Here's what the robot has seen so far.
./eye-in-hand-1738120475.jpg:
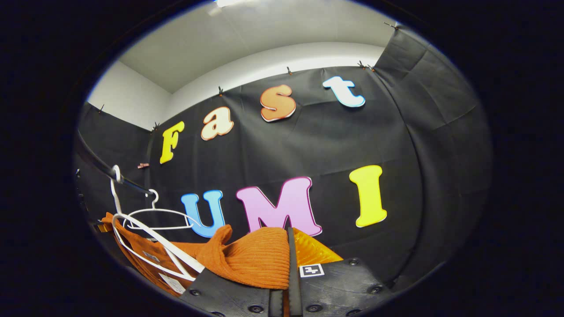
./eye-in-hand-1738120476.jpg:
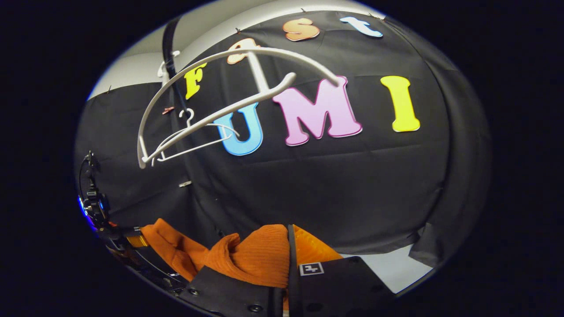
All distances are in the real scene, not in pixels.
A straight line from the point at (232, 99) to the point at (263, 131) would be 0.278 meters long.
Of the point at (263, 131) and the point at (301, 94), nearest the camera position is the point at (301, 94).
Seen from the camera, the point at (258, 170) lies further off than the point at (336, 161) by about 0.160 meters.
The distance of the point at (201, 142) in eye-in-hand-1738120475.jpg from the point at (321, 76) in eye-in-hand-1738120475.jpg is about 0.844 meters.
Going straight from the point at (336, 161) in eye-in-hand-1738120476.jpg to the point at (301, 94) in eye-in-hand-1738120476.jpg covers 0.362 meters.
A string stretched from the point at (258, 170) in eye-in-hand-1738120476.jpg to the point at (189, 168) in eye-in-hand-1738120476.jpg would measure 0.630 meters.
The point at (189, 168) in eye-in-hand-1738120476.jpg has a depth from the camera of 0.916 meters.
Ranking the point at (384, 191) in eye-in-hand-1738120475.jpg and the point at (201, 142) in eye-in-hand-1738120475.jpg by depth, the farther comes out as the point at (201, 142) in eye-in-hand-1738120475.jpg.
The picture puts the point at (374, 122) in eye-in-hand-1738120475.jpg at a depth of 0.545 meters.
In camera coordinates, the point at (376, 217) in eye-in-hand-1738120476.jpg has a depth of 0.560 meters.
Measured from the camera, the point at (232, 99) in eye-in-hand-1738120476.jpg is 0.650 meters away.
